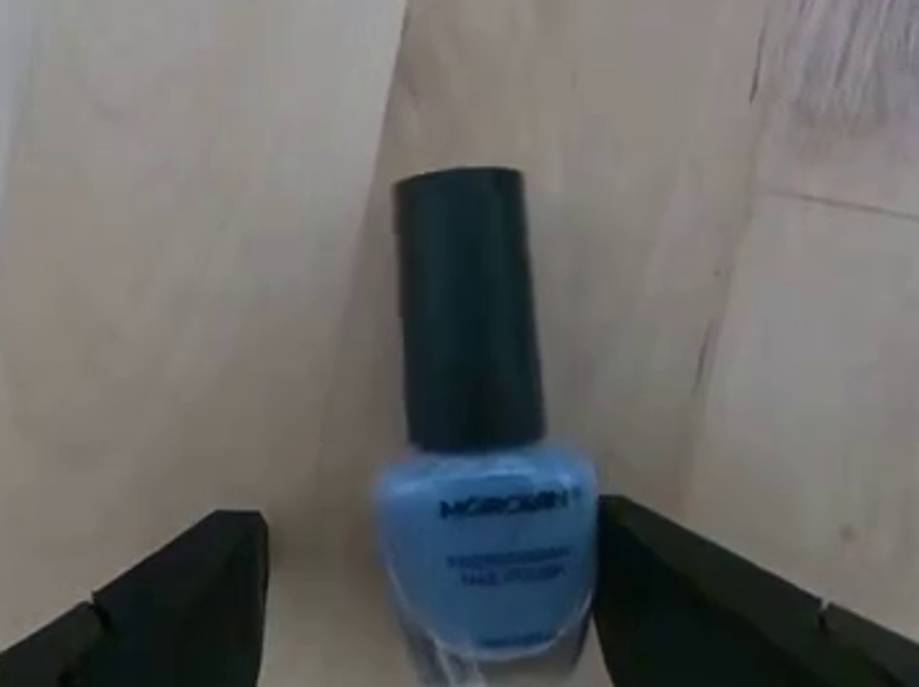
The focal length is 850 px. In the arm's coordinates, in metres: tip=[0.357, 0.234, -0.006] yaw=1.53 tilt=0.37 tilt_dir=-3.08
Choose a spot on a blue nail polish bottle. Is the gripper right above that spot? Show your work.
Blue nail polish bottle: at (485, 526)
Spot straight below the gripper: (426, 525)
Gap right in the picture ≈ 0.005 m
Gap up in the picture ≈ 0.003 m
Picture right, in the arm's axes = (cos(yaw), sin(yaw)) = (cos(1.53), sin(1.53)) = (0.041, 0.999)
Picture up, in the arm's axes = (-sin(yaw), cos(yaw)) = (-0.999, 0.041)
Move = gap right × picture right + gap up × picture up = 0.005 × (0.041, 0.999) + 0.003 × (-0.999, 0.041) = (-0.003, 0.005) m
Target = tip + move = (0.357, 0.234) + (-0.003, 0.005) = (0.354, 0.239) m
Distance to move = √((-0.003)² + 0.005²) = 0.006 m
Lined up (within 0.02 m)? 0.006 < 0.02, so yes
